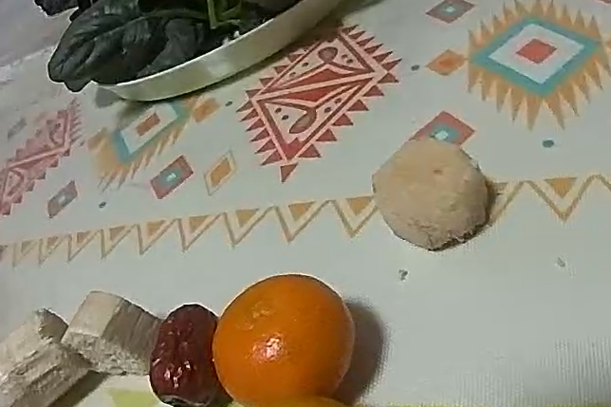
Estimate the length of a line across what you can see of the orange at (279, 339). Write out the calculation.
True size ≈ 3.4 cm
Edges: (212, 350), (353, 327)
Size in pixels = sqrt((353 - 212)^2 + (350 - 327)^2) = 143 px
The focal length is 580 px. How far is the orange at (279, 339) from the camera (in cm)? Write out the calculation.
Depth = focal length * true size / size in pixels = 580 * 3.4 / 143 = 13.8 cm
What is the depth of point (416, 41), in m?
0.230
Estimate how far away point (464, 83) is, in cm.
20.0
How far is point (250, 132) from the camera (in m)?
0.234
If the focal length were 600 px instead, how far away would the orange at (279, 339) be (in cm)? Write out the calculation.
Depth = focal length * true size / size in pixels = 600 * 3.4 / 143 = 14.3 cm
